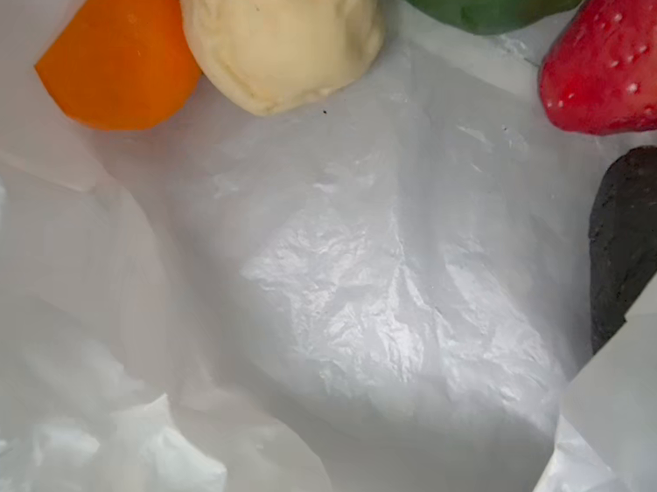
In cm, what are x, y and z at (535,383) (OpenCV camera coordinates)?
(8.5, 5.2, 23.4)

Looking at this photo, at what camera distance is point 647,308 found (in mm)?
155

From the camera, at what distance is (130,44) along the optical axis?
0.207m

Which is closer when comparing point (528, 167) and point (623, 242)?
point (623, 242)

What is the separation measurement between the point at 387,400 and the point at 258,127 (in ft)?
0.391

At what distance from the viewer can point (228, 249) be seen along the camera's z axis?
25.3 cm

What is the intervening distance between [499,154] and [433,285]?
5.6 centimetres

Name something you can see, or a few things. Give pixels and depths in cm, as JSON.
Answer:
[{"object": "orange fruit", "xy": [121, 59], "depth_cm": 20.9}, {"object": "dark avocado", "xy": [636, 232], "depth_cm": 18.0}]

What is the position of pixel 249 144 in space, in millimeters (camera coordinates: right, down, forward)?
(-32, -40, 248)

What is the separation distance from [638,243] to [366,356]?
4.51 inches

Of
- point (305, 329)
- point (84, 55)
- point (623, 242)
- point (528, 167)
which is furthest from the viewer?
point (305, 329)

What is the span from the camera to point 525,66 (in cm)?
22.5

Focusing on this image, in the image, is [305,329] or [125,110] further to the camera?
[305,329]

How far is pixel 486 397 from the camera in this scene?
23.8 cm

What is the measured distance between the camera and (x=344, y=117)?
240 millimetres

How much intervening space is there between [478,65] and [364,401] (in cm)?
13.7

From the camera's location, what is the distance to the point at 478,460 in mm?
241

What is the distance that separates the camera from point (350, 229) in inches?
9.57
